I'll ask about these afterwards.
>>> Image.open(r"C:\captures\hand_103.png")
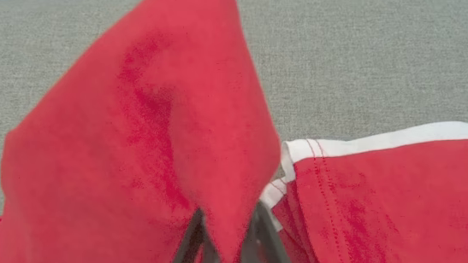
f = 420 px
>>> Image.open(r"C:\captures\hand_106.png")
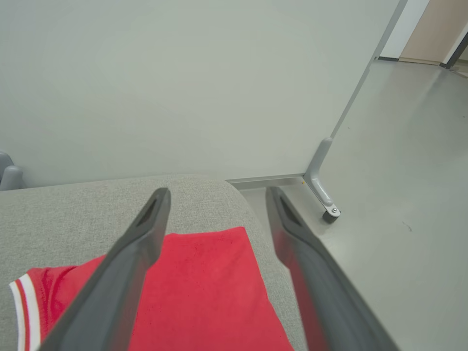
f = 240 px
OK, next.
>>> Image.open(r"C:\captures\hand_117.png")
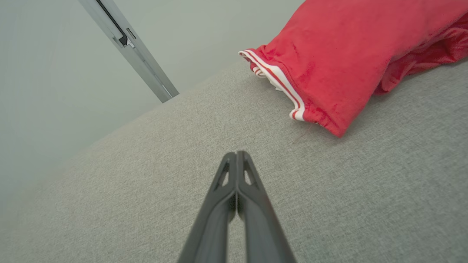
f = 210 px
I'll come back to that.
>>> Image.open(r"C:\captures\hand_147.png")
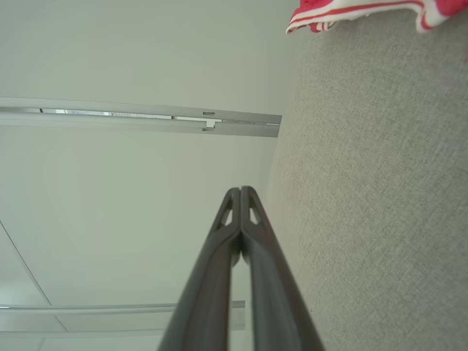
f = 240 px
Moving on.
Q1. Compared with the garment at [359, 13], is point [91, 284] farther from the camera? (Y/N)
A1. Y

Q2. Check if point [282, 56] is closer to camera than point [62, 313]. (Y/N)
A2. Y

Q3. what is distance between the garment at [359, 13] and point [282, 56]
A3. The distance is about 539 mm.

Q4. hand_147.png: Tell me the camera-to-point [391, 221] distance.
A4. 159 mm, roughly.

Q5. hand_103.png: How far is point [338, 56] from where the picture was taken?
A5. About 317 mm.

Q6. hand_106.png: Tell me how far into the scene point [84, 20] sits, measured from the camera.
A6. The depth is 418 mm.

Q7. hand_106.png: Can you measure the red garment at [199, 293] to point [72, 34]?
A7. Somewhere around 512 mm.

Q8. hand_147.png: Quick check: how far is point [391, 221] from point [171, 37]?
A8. Just about 638 mm.

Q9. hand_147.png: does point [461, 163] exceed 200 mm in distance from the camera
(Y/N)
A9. N

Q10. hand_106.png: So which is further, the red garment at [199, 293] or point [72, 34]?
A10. It's point [72, 34].

